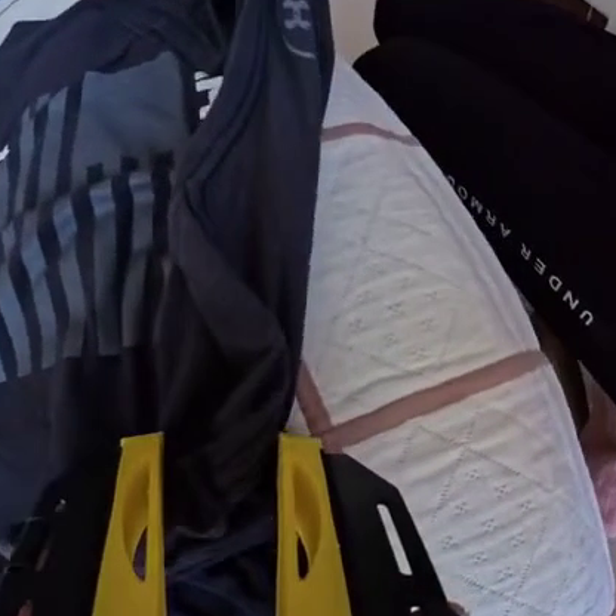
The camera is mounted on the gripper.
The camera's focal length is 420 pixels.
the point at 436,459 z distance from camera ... 0.197 m
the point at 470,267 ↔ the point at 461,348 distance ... 0.056 m
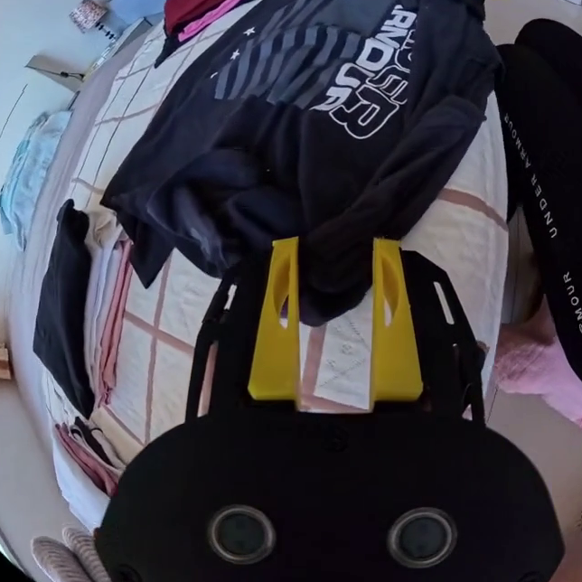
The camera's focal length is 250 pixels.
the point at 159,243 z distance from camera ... 0.280 m
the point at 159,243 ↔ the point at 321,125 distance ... 0.224 m
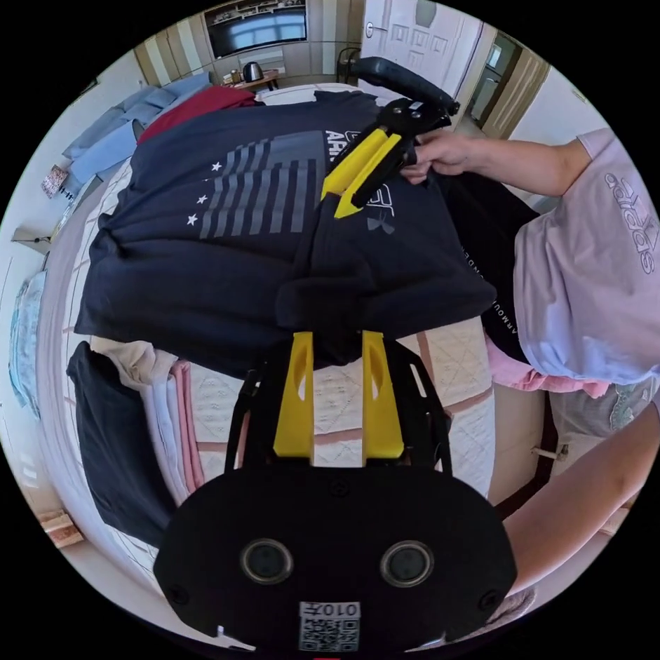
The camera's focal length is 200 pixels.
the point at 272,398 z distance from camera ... 0.079 m
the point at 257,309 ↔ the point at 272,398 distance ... 0.139 m
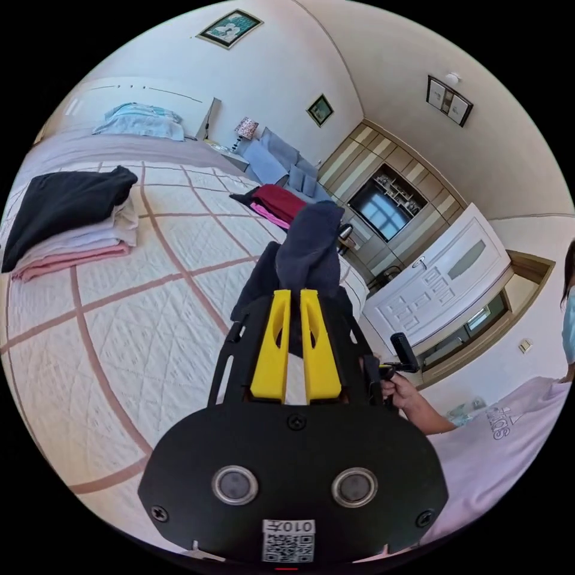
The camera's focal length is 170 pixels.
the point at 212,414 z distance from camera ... 0.047 m
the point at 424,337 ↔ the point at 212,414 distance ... 2.478 m
